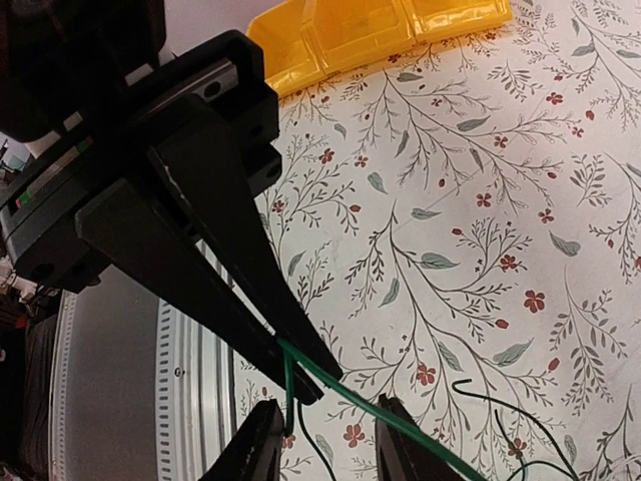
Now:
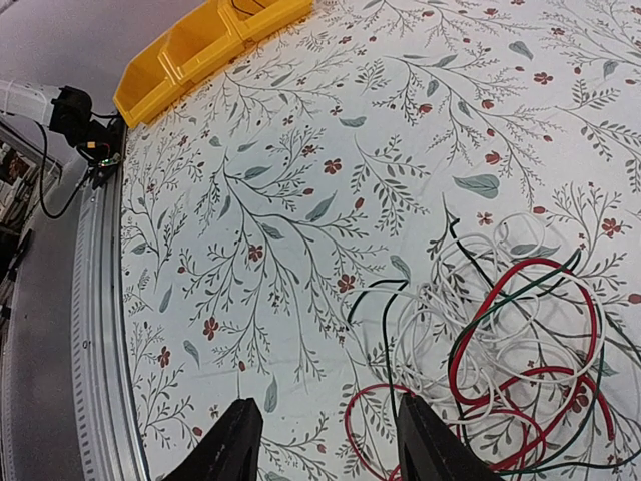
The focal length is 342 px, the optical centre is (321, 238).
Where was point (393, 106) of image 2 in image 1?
[611, 243]
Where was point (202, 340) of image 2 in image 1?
[341, 443]
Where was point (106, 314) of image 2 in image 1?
[208, 349]
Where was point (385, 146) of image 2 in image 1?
[594, 300]
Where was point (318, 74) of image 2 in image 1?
[523, 141]
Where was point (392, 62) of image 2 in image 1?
[614, 169]
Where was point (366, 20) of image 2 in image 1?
[578, 77]
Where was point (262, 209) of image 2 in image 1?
[441, 322]
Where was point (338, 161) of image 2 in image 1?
[541, 297]
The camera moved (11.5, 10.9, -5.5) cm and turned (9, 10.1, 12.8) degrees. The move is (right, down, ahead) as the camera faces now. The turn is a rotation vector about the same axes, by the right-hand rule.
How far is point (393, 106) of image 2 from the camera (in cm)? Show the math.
Match in image 1: (611, 243)
Lens distortion: too large to triangulate
Depth ≈ 28.1 cm
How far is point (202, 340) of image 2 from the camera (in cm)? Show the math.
Match in image 1: (341, 443)
Lens distortion: too large to triangulate
Depth ≈ 26.5 cm
